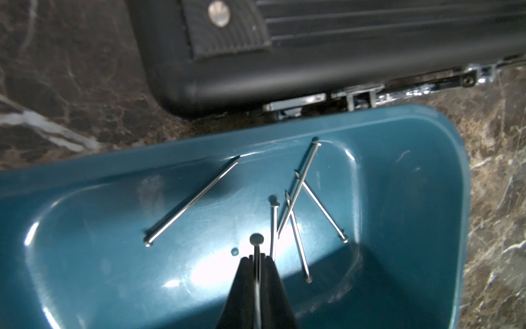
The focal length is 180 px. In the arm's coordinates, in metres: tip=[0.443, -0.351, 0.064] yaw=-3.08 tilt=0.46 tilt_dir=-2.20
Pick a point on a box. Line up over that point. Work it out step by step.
Box: at (85, 284)
Going straight down, the gripper lands at: (242, 228)
Error right in the image ≈ -0.093 m
Error up in the image ≈ -0.019 m
Image right, in the arm's axes = (cos(yaw), sin(yaw)) = (cos(-3.08), sin(-3.08)) = (-0.998, -0.062)
Image up, in the arm's axes = (-sin(yaw), cos(yaw)) = (0.062, -0.998)
Move = error right * image right + error up * image up = -0.093 * (-0.998, -0.062) + (-0.019) * (0.062, -0.998) = (0.092, 0.025) m
Goal = tip + move = (0.443, -0.351) + (0.092, 0.025) = (0.535, -0.326) m
Length of the move = sqrt(0.092^2 + 0.025^2) = 0.095 m
Already lined up (within 0.02 m)? 0.095 >= 0.02, so no
